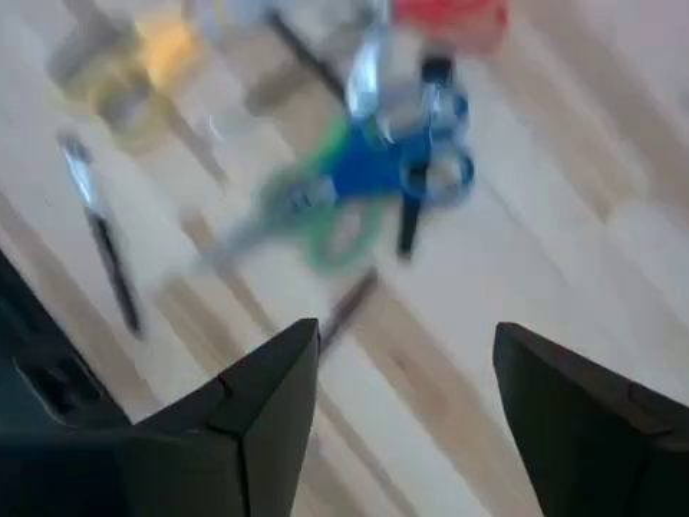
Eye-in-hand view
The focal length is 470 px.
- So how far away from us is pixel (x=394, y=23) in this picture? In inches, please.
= 12.3
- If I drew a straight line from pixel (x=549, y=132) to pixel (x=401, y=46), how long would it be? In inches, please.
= 4.5
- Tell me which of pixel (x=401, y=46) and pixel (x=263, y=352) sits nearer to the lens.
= pixel (x=263, y=352)
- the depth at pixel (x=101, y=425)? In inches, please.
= 11.3
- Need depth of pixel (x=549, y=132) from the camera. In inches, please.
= 12.0
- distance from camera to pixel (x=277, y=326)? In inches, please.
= 11.7
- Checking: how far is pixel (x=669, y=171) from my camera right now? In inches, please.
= 11.8
